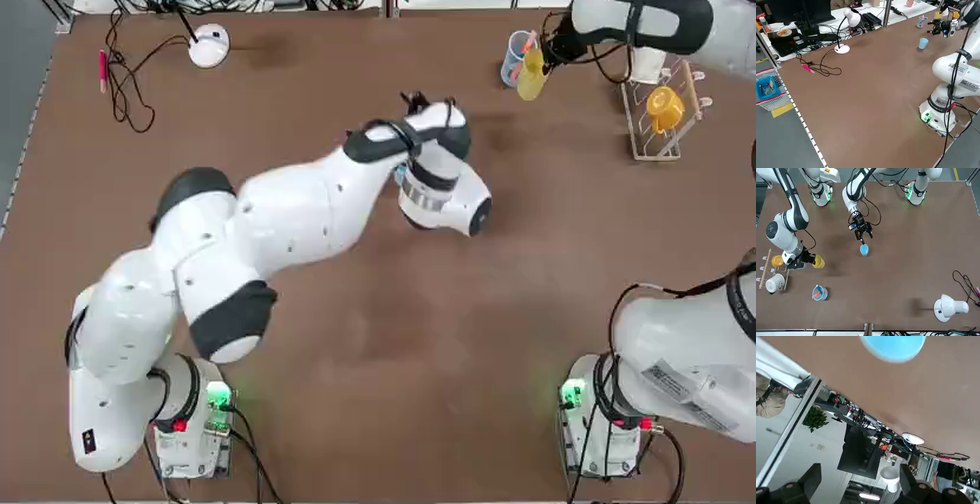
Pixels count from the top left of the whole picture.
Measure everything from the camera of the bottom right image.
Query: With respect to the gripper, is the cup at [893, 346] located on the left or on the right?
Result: right
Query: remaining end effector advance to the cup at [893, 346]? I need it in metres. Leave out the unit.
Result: 0.086
